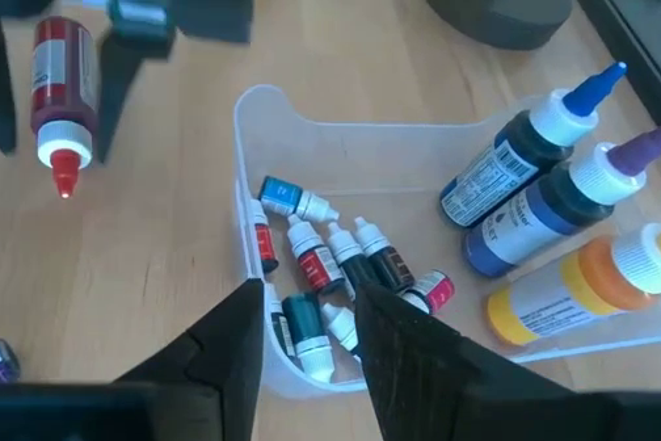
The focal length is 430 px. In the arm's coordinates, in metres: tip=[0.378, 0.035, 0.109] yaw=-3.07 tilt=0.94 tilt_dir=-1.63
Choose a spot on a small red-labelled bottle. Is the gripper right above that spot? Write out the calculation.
Small red-labelled bottle: at (66, 79)
Going straight down, the gripper lands at: (249, 403)
Gap right in the picture ~ -0.116 m
Gap up in the picture ~ 0.161 m
Picture right, in the arm's axes = (cos(yaw), sin(yaw)) = (cos(-3.07), sin(-3.07)) = (-0.997, -0.072)
Picture up, in the arm's axes = (-sin(yaw), cos(yaw)) = (0.072, -0.997)
Move = gap right * picture right + gap up * picture up = -0.116 * (-0.997, -0.072) + 0.161 * (0.072, -0.997) = (0.127, -0.152) m
New position = tip + move = (0.378, 0.035) + (0.127, -0.152) = (0.505, -0.117) m
Length of the move = sqrt(0.127**2 + (-0.152)**2) = 0.198 m
Lined up (within 0.02 m)? 0.198 >= 0.02, so no
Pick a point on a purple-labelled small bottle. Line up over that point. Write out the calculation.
Purple-labelled small bottle: at (573, 196)
Going straight down, the gripper lands at: (249, 403)
Gap right in the picture ~ 0.147 m
Gap up in the picture ~ 0.086 m
Picture right, in the arm's axes = (cos(yaw), sin(yaw)) = (cos(-3.07), sin(-3.07)) = (-0.997, -0.072)
Picture up, in the arm's axes = (-sin(yaw), cos(yaw)) = (0.072, -0.997)
Move = gap right * picture right + gap up * picture up = 0.147 * (-0.997, -0.072) + 0.086 * (0.072, -0.997) = (-0.140, -0.096) m
New position = tip + move = (0.378, 0.035) + (-0.140, -0.096) = (0.238, -0.061) m
Length of the move = sqrt((-0.140)**2 + (-0.096)**2) = 0.170 m
Already lined up (within 0.02 m)? 0.170 >= 0.02, so no
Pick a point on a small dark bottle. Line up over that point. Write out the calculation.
Small dark bottle: at (386, 261)
Going straight down, the gripper lands at: (249, 403)
Gap right in the picture ~ 0.071 m
Gap up in the picture ~ 0.074 m
Picture right, in the arm's axes = (cos(yaw), sin(yaw)) = (cos(-3.07), sin(-3.07)) = (-0.997, -0.072)
Picture up, in the arm's axes = (-sin(yaw), cos(yaw)) = (0.072, -0.997)
Move = gap right * picture right + gap up * picture up = 0.071 * (-0.997, -0.072) + 0.074 * (0.072, -0.997) = (-0.065, -0.079) m
New position = tip + move = (0.378, 0.035) + (-0.065, -0.079) = (0.313, -0.044) m
Length of the move = sqrt((-0.065)**2 + (-0.079)**2) = 0.102 m
Already lined up (within 0.02 m)? 0.102 >= 0.02, so no
